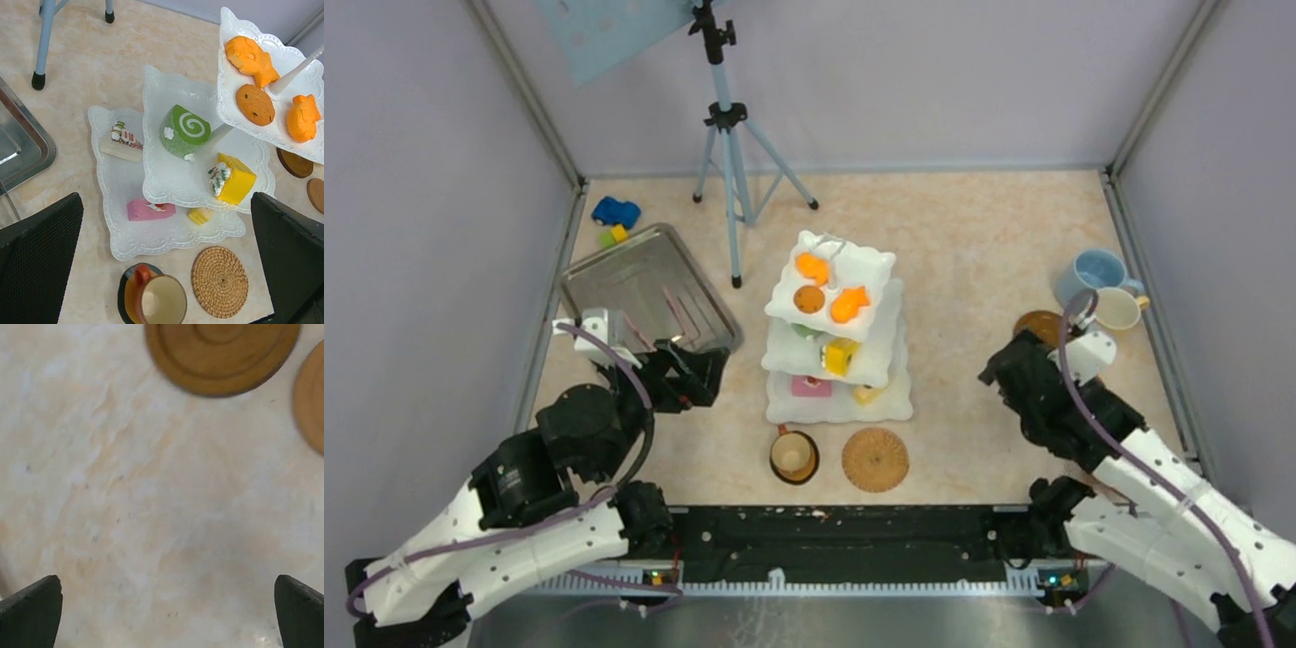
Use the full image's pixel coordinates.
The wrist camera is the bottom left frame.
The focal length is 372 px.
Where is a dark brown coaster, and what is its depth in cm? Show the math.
Pixel: (221, 351)
Edges: (153, 361), (285, 361)
Size in the image = 285 − 153 = 132 px
Real size ≈ 9.2 cm
Depth = focal length × real size ÷ size in the image = 372 × 9.2 ÷ 132 = 25.9 cm
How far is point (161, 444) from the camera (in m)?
0.273
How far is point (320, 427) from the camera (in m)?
0.241
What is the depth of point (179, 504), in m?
0.270
